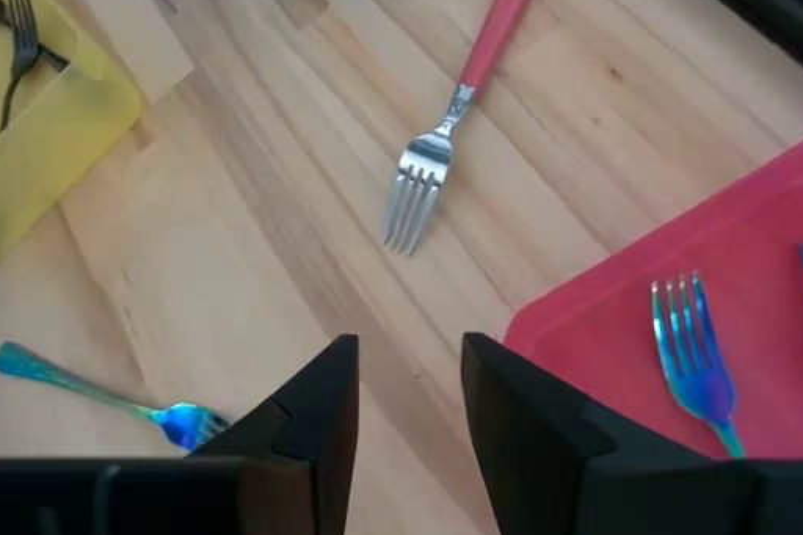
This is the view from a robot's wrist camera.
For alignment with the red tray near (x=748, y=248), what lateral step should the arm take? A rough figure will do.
Right 7 inches.
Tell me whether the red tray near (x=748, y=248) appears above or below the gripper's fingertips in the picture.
Above.
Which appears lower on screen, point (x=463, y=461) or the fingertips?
Point (x=463, y=461).
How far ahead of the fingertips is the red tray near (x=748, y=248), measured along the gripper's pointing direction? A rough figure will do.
Roughly 5 inches.
